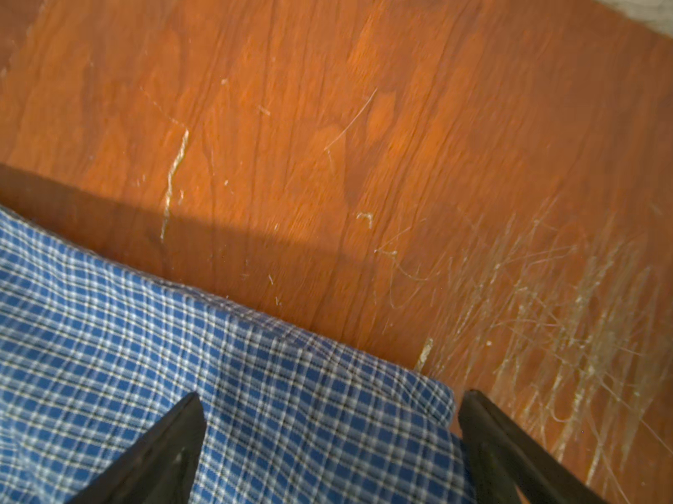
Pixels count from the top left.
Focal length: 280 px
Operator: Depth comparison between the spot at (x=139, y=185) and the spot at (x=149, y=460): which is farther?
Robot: The spot at (x=139, y=185)
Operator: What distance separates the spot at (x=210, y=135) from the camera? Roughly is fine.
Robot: 134 mm
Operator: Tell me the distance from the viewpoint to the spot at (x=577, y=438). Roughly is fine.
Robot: 133 mm
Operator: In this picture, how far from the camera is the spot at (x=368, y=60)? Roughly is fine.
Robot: 138 mm
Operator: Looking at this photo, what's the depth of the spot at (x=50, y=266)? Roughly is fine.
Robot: 121 mm
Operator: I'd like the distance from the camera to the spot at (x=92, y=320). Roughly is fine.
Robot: 121 mm
